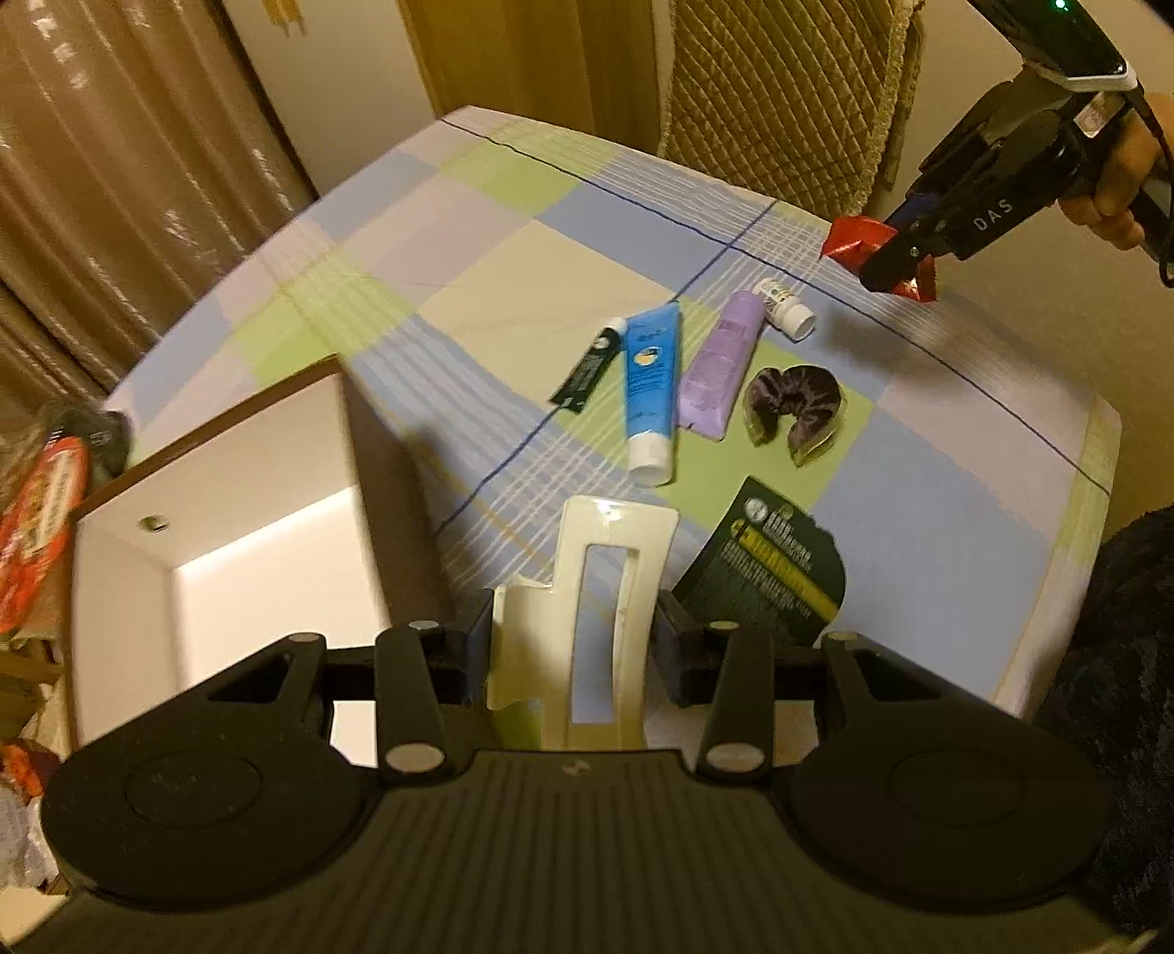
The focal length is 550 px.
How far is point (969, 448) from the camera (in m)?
0.310
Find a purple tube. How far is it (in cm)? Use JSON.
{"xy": [711, 385], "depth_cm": 34.5}
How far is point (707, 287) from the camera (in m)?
0.403
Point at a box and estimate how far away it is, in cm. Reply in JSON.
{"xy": [283, 518], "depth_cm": 35.2}
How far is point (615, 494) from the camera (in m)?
0.332
